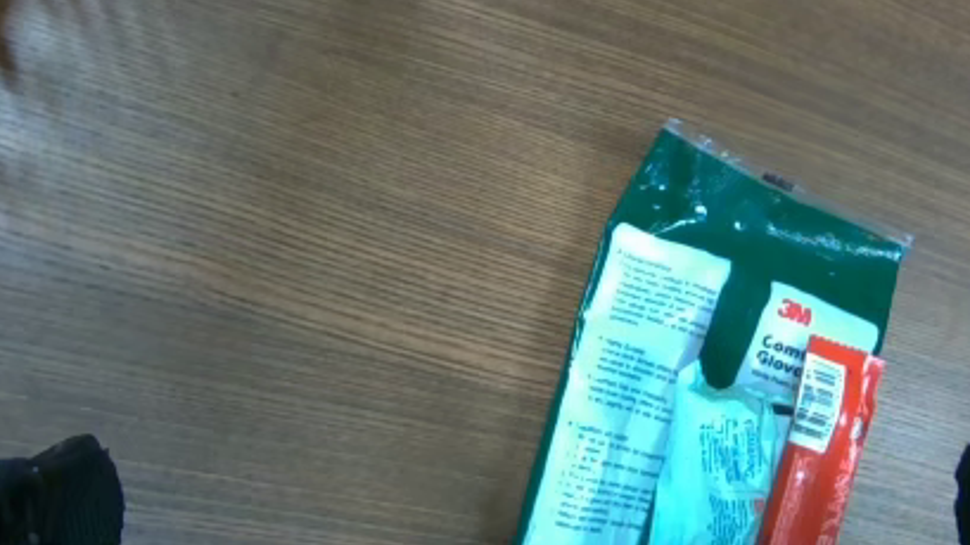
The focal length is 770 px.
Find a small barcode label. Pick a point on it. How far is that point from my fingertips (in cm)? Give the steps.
Where the fingertips would meet: pixel (549, 478), depth ≈ 9.5 cm
Small barcode label: pixel (821, 392), depth ≈ 27.9 cm
Forward = object depth − fingertip depth = 27.9 − 9.5 = 18.4 cm
Right of the fingertips ≈ 9.7 cm
Down from the fingertips ≈ 3.4 cm
Distance = √(forward² + right² + down²) = √(18.4² + 9.7² + 3.4²) = 21.1 cm
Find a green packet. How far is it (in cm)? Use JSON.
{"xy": [736, 271], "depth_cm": 31.3}
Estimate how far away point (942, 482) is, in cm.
35.1
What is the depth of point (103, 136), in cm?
26.4
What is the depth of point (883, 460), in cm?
34.3
